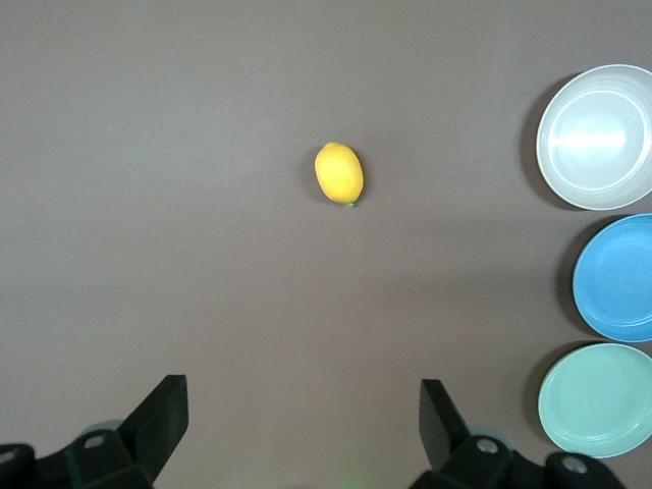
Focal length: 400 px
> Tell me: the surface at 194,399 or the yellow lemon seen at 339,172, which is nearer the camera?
The yellow lemon seen at 339,172.
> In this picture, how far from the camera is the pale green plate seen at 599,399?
63.6 cm.
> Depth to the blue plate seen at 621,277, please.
59.8 cm.
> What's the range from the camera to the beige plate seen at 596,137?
56.1 cm.
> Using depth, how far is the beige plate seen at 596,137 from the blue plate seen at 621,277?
21.8 cm.
